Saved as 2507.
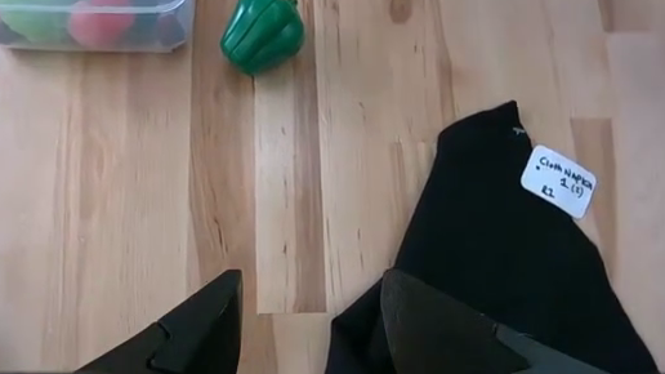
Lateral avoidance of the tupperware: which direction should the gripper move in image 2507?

Right

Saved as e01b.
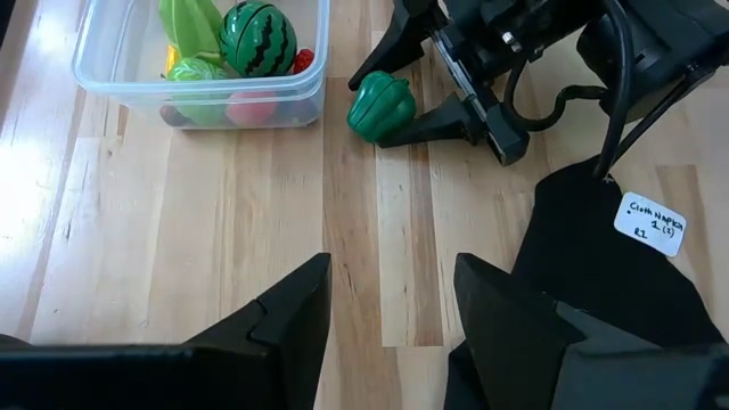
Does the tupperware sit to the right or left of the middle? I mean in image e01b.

Left

